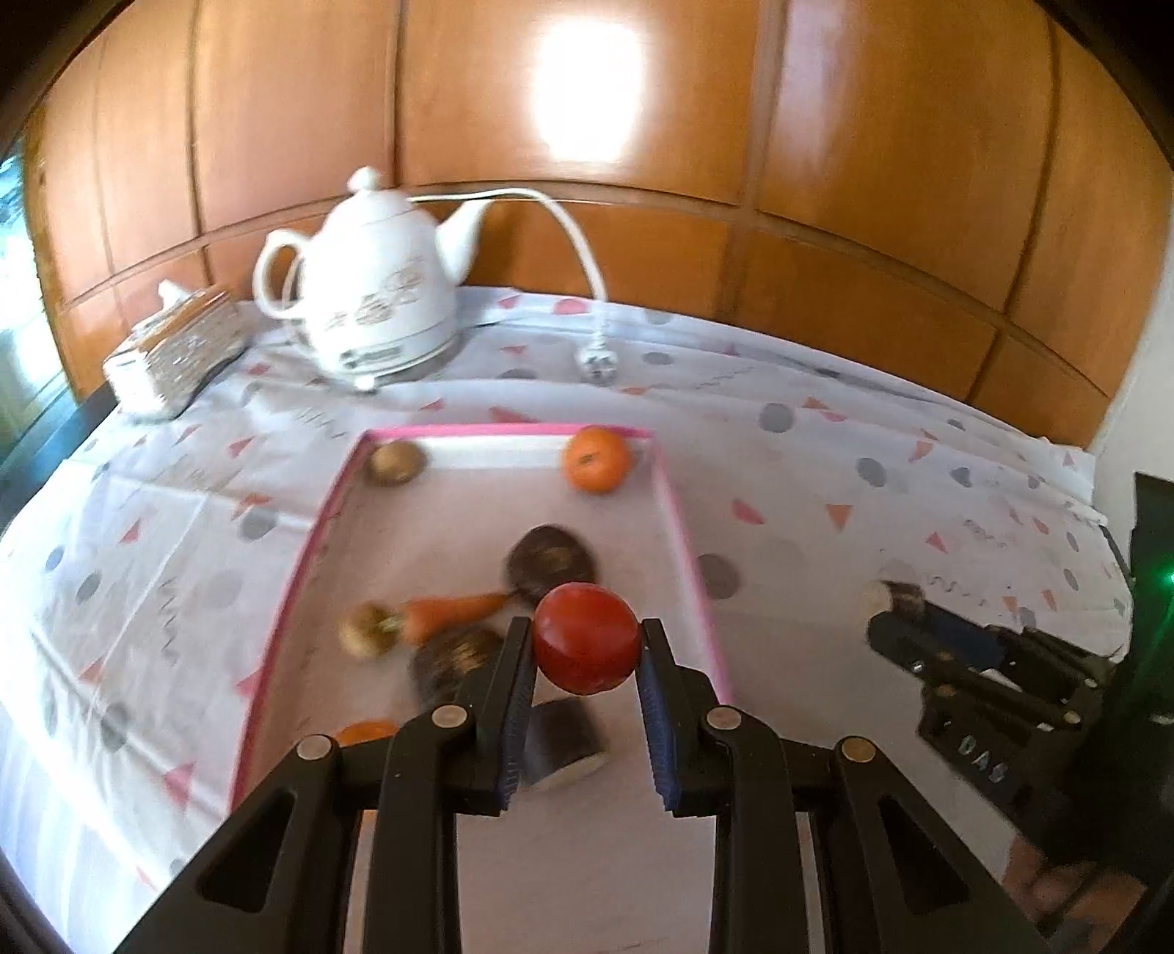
- From this view, does the orange seen at (x=596, y=459) appear narrower than 0.8 inches? Return JSON.
- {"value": false}
- hey, in this photo is the orange seen at (x=596, y=459) on the left or right side of the kettle? Return JSON.
- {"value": "right"}
- Pretend the robot grabs the pink tray seen at (x=675, y=530) and brings it to the kiwi. Does the gripper carry it left or right in the frame? Return JSON.
- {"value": "left"}
- Down or up in the picture: which way must the kettle go to end up at the pink tray seen at (x=675, y=530)? Return JSON.
- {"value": "down"}
